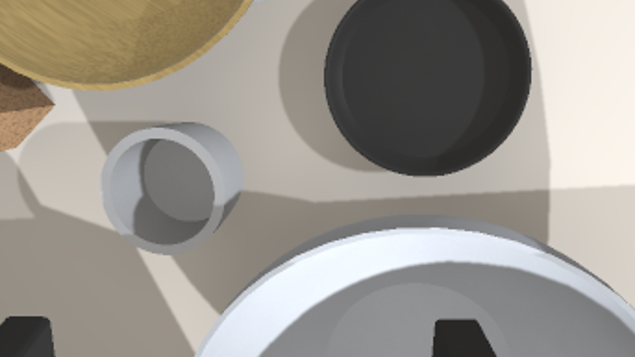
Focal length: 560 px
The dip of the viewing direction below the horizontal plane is 75°.
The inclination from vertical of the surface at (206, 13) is 49°.
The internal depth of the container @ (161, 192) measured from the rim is 2 cm.
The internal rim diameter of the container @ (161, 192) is 4 cm.
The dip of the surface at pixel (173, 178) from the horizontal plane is 0°.
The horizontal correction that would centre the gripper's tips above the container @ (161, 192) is 5 cm.
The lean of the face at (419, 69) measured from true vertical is 90°.
